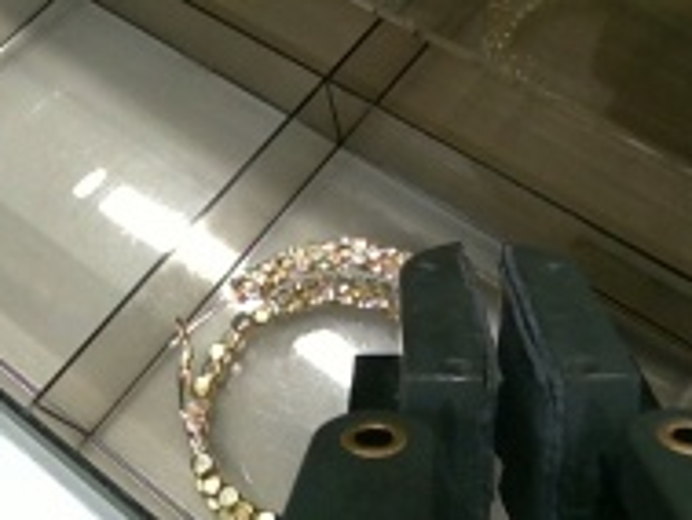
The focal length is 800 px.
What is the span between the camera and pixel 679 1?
0.250 ft

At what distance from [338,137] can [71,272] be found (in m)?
0.05

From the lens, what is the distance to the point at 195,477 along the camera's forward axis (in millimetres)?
116

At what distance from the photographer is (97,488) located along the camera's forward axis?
0.397 ft

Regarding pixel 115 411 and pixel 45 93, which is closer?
pixel 115 411

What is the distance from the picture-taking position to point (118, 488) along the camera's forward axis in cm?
11.9

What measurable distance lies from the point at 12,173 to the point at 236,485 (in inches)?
2.95

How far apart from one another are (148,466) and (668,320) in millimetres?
84

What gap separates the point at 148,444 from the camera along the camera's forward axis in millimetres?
124

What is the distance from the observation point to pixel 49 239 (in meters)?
0.14

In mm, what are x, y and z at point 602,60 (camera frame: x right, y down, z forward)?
(29, -23, 89)

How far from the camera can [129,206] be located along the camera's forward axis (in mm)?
145

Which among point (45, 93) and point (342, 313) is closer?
point (342, 313)

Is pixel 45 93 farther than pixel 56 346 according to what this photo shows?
Yes

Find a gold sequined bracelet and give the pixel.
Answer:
(243, 371)

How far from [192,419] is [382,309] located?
33 millimetres

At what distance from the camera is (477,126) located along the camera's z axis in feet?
0.46

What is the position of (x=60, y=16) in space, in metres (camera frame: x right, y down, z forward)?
(-0.058, -0.050, 0.169)
